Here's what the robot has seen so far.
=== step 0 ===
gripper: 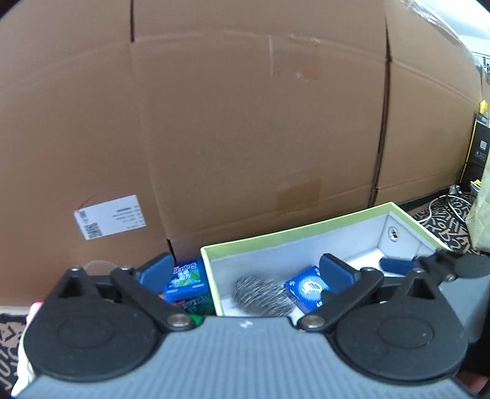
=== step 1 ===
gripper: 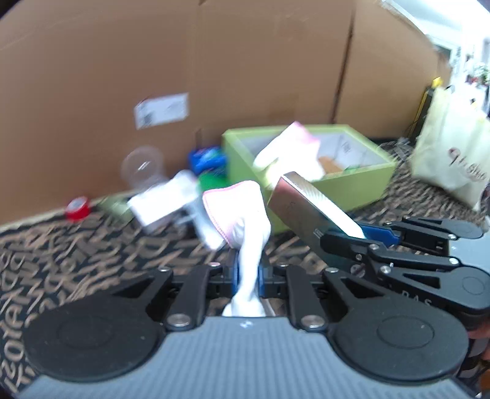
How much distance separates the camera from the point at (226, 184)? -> 37.2 cm
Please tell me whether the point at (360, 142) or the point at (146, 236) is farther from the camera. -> The point at (360, 142)
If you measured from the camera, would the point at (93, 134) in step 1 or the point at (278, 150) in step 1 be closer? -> The point at (93, 134) in step 1
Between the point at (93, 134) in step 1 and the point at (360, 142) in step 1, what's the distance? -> 49.7 cm
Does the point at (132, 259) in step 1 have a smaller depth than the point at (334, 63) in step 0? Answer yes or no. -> No
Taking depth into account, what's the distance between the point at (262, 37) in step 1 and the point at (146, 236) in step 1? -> 36.4 cm
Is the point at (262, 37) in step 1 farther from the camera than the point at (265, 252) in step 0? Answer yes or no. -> Yes
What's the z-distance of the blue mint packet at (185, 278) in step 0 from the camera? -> 24.9 cm
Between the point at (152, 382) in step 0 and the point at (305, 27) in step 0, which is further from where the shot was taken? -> The point at (305, 27) in step 0
